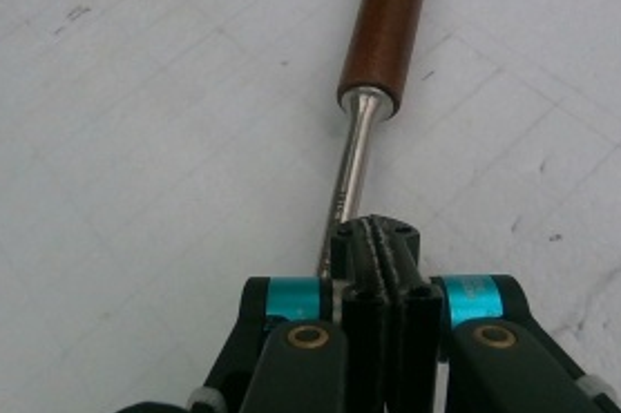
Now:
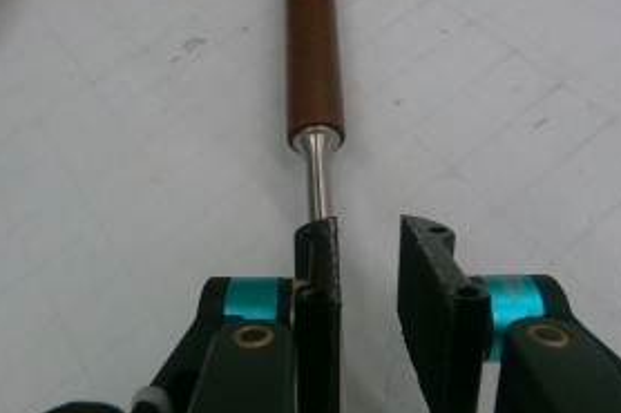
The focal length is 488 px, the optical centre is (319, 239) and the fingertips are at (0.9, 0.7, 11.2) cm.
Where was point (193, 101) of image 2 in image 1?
[76, 73]
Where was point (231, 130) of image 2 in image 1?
[115, 101]
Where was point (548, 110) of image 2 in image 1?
[437, 61]
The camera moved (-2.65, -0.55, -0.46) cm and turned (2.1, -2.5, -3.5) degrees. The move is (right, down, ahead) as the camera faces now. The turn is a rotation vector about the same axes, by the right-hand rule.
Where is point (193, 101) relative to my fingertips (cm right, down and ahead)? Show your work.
Match in image 1: (76, 73)
Lens distortion: small
With the camera's turn undone = (76, 73) rotated by (-2.1, 2.5, 3.5) degrees = (114, 82)
Disparity in x = 114 - 193 = -79 px
Pixels from centre = 114 - 319 = -205 px
Depth = (focal length × move right - pixels from centre × move ahead) / disparity = (488 × (-2.65) - (-205) × (-0.46)) / (-79) = (-1293.2 - 94.3) / (-79) = -1387.5 / (-79) = 17.6 cm
Right of the camera = (x - centre x) × depth / focal length = (193 - 319) × 17.6 / 488 = -4.5 cm
Down from the camera = (y - centre y) × depth / focal length = (101 - 239) × 17.6 / 488 = -5.0 cm
From the fingertips = (right, down, depth) - fingertips = (-4.5, -5.0, 17.6) - (0.9, 0.7, 11.2) = (-5.4, -5.7, 6.4) cm
Between the fingers? no
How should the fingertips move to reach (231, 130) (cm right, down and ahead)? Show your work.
Match in image 1: (115, 101)
Lens distortion: small
With the camera's turn undone = (115, 101) rotated by (-2.1, 2.5, 3.5) degrees = (149, 111)
Disparity in x = 149 - 231 = -82 px
Pixels from centre = 149 - 319 = -170 px
Depth = (focal length × move right - pixels from centre × move ahead) / disparity = (488 × (-2.65) - (-170) × (-0.46)) / (-82) = (-1293.2 - 78.2) / (-82) = -1371.4 / (-82) = 16.7 cm
Right of the camera = (x - centre x) × depth / focal length = (231 - 319) × 16.7 / 488 = -3.0 cm
Down from the camera = (y - centre y) × depth / focal length = (130 - 239) × 16.7 / 488 = -3.7 cm
From the fingertips = (right, down, depth) - fingertips = (-3.0, -3.7, 16.7) - (0.9, 0.7, 11.2) = (-3.9, -4.4, 5.5) cm
Between the fingers? no
